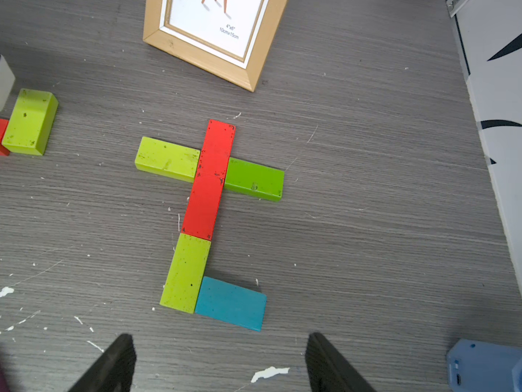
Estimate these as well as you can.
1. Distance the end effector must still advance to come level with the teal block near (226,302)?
Approx. 8.8 cm
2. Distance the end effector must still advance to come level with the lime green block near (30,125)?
Approx. 17.7 cm
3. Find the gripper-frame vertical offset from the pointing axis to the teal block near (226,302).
7.3 cm down
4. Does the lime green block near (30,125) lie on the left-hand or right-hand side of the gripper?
Left
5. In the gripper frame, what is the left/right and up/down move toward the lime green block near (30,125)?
18.8 cm left, 4.7 cm up
